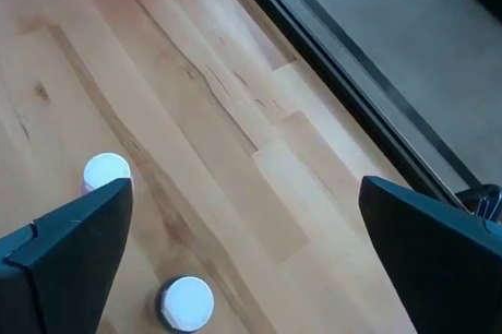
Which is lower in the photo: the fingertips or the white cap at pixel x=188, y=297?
The white cap at pixel x=188, y=297.

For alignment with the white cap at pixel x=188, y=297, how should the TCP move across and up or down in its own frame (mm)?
Left by 29 millimeters and down by 93 millimeters.

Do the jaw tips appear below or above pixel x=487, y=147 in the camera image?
Below.

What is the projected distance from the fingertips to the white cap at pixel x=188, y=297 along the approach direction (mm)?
Approx. 51 millimeters.

